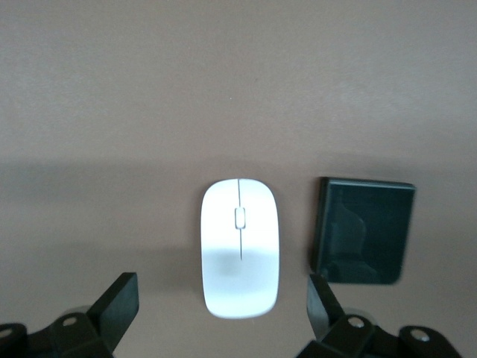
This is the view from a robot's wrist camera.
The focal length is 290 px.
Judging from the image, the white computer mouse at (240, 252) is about 103 mm long.
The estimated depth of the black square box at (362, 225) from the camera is 214 mm.
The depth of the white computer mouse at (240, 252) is 203 mm.
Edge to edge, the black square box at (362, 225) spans 70 mm.
